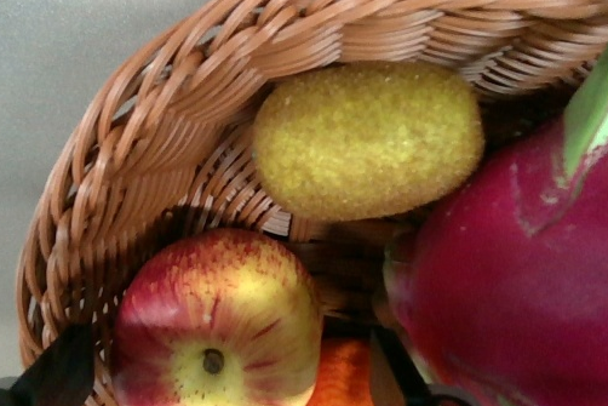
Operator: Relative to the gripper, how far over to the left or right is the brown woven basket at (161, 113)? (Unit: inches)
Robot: 0.6 inches left
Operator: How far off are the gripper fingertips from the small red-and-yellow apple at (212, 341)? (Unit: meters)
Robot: roughly 0.031 meters
